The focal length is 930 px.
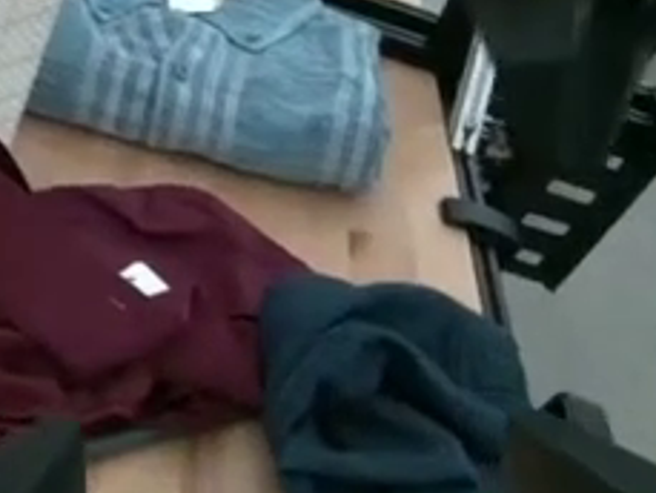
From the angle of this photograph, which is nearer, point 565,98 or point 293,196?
point 565,98

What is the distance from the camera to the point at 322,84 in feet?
2.08

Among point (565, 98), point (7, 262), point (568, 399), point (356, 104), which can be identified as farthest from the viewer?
point (356, 104)

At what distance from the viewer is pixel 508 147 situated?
0.91 metres

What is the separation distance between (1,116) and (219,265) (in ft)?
0.47

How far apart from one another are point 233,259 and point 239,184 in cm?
10.0

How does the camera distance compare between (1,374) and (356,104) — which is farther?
(356,104)

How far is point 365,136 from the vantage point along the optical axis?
24.23 inches

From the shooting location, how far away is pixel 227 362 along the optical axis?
0.45 meters

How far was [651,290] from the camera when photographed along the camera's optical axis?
2601mm

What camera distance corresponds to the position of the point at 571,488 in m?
0.09

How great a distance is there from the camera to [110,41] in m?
0.59

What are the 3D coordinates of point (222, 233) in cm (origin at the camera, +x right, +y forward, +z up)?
(-6.3, 53.8, 0.7)

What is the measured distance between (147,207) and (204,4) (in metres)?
0.20

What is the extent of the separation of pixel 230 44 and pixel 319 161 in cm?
10.8

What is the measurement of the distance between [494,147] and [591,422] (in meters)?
0.45

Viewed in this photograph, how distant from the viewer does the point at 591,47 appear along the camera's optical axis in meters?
0.36

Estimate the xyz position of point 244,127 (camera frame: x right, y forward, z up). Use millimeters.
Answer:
(-55, 599, 76)

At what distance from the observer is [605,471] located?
9.1cm

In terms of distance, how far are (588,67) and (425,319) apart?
167mm

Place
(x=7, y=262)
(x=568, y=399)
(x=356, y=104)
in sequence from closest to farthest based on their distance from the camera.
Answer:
(x=7, y=262)
(x=568, y=399)
(x=356, y=104)

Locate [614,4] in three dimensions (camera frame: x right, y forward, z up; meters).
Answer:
(0.103, 0.360, 0.088)
